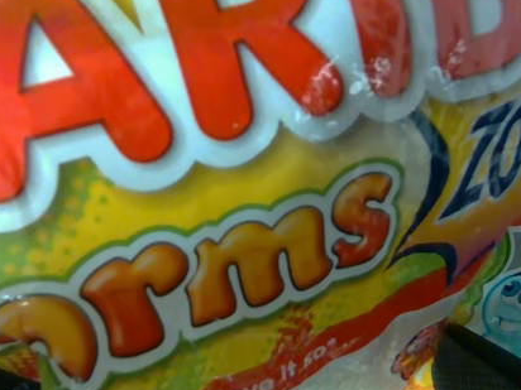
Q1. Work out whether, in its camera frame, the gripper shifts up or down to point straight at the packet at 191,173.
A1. up

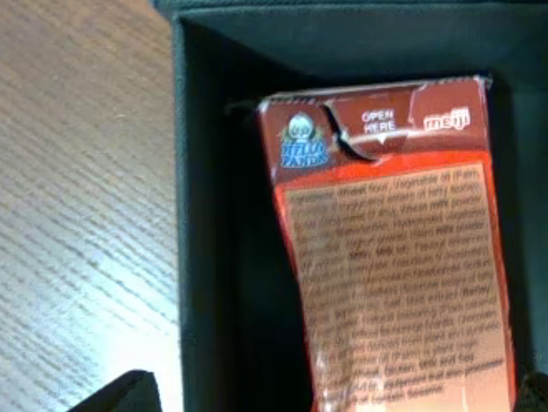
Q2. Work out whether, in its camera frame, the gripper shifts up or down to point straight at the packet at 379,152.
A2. up

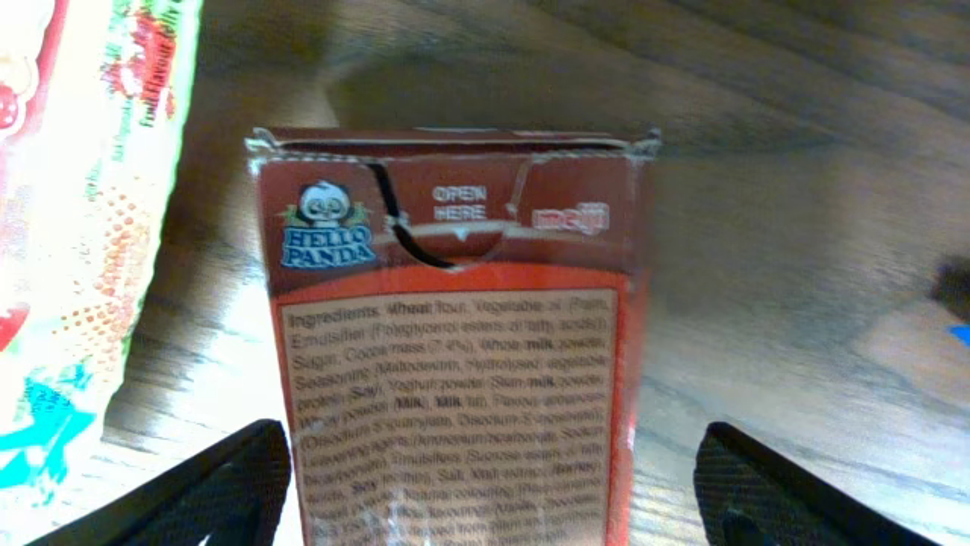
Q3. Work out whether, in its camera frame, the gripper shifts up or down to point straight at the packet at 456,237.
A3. up

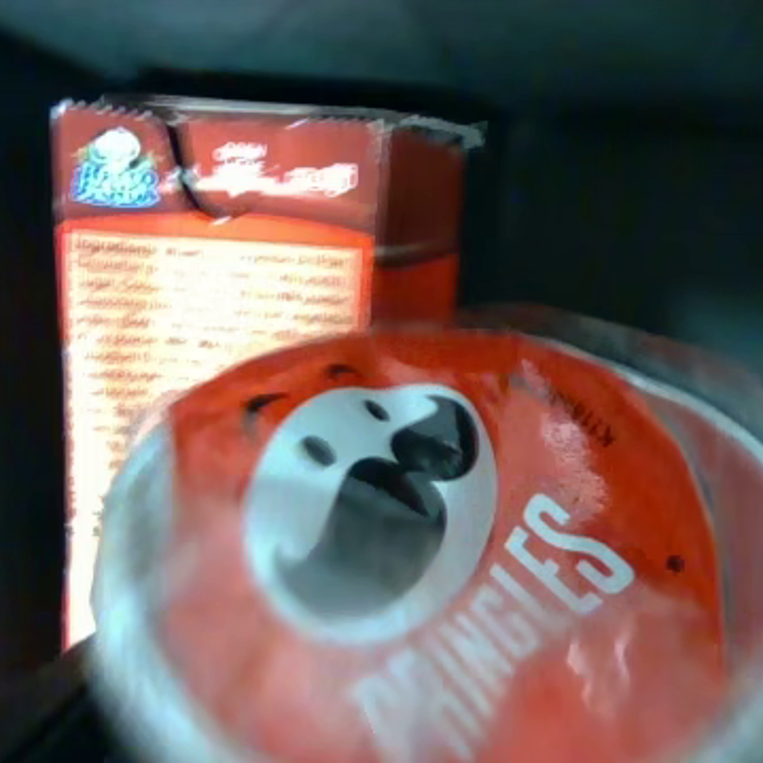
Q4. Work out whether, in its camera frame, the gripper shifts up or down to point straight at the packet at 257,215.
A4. up

